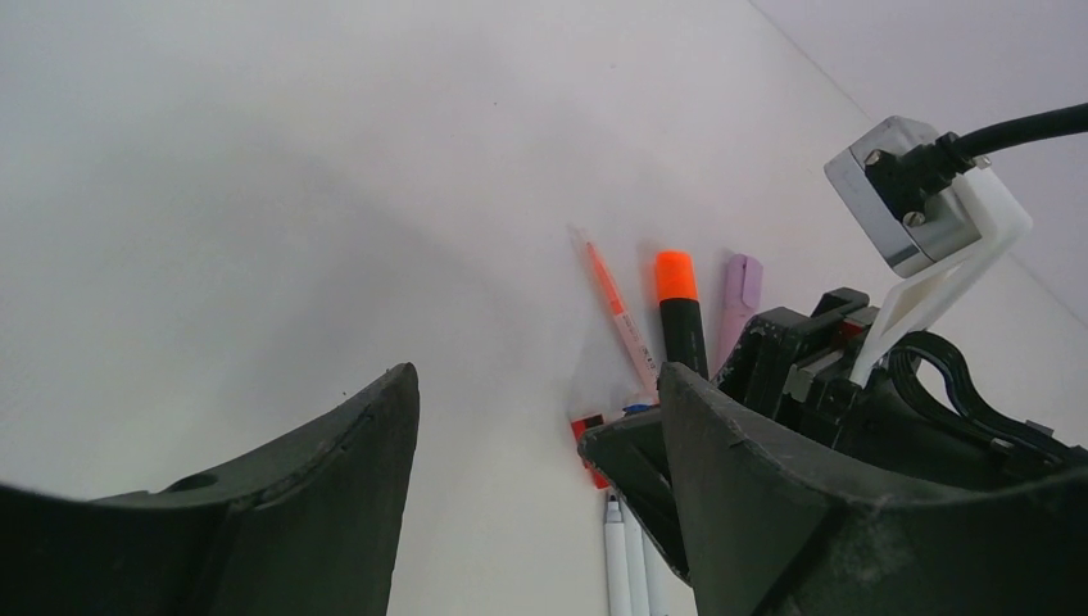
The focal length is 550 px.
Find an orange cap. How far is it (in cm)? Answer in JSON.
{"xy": [674, 268], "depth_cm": 34.0}
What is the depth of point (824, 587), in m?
0.064
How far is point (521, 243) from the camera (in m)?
0.305
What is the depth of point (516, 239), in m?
0.304
